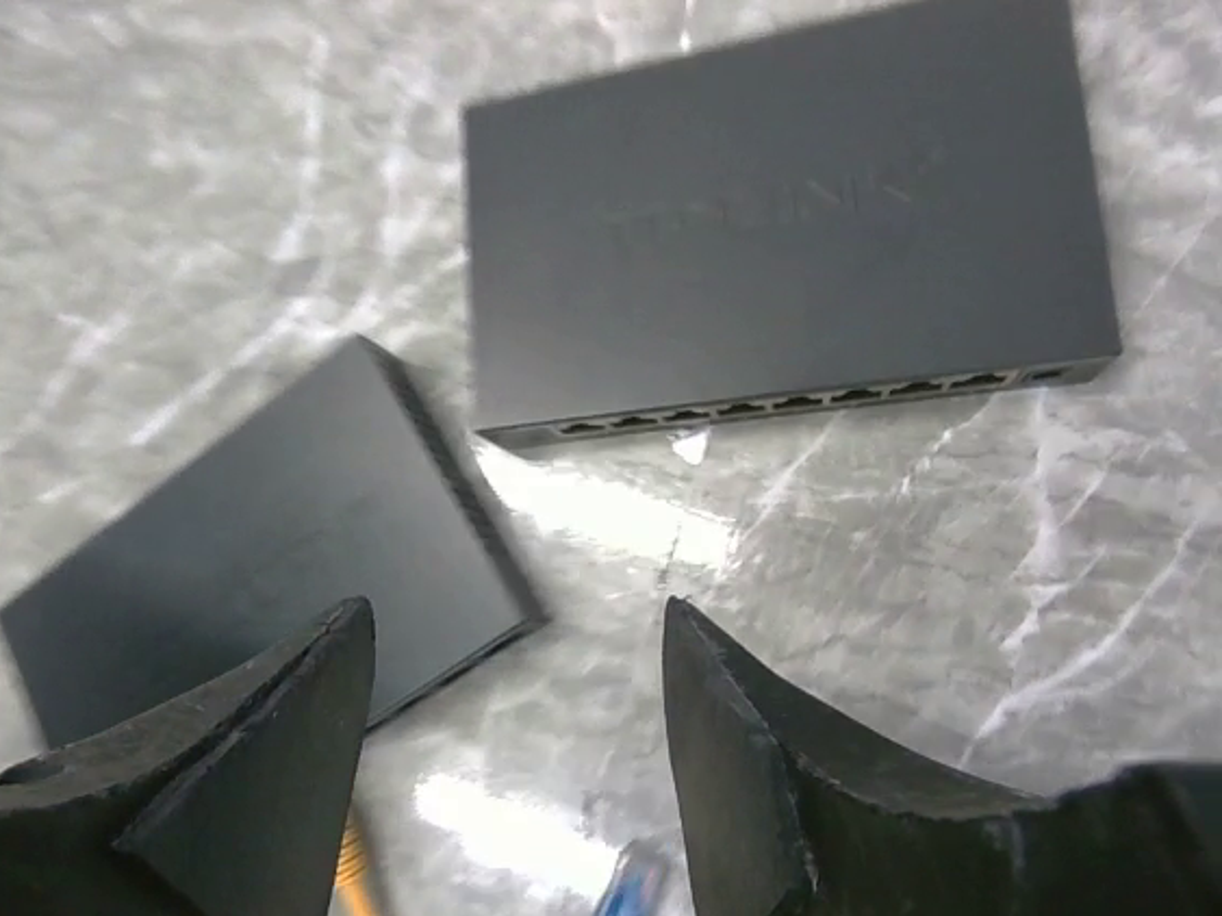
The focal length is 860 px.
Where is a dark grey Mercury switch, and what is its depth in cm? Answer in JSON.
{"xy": [843, 211], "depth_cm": 21.7}
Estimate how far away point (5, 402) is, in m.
0.324
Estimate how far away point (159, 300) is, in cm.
30.8
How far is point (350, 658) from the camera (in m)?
0.133
